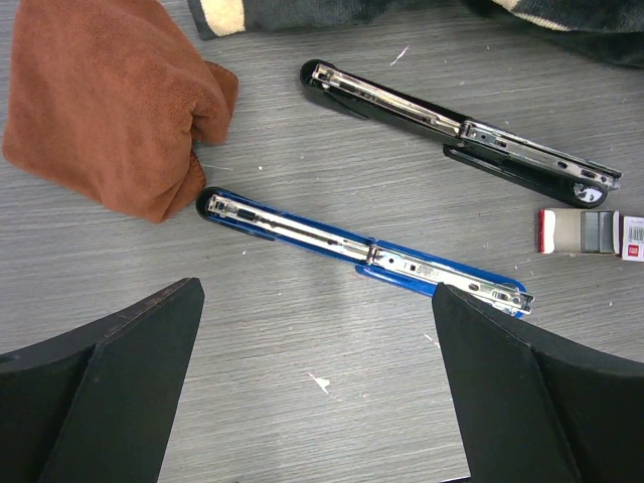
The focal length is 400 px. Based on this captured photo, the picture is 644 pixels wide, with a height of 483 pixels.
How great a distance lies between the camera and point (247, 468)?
0.322 m

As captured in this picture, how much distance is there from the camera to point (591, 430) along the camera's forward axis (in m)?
0.064

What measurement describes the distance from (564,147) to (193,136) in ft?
1.062

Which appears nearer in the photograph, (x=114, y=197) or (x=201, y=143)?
(x=114, y=197)

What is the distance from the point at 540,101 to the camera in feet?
1.175

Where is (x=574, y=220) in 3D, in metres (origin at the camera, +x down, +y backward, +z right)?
(-0.020, -0.354, 0.228)

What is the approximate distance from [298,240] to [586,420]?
0.261 m

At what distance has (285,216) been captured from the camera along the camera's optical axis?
317 mm

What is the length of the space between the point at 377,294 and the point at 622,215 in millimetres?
233

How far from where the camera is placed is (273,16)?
0.303 m

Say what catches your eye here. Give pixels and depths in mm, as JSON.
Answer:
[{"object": "brown cloth", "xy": [111, 101], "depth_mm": 255}, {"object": "blue stapler", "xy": [362, 250], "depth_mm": 313}]

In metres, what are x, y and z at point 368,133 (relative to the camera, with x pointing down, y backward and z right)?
(-0.096, -0.344, 0.041)

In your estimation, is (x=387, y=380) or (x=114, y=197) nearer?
(x=114, y=197)

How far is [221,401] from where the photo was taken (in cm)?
32.3

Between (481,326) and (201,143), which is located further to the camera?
(201,143)

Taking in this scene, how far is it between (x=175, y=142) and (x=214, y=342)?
0.164m

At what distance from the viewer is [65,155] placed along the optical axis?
0.972 feet

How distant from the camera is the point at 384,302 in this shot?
0.337 meters
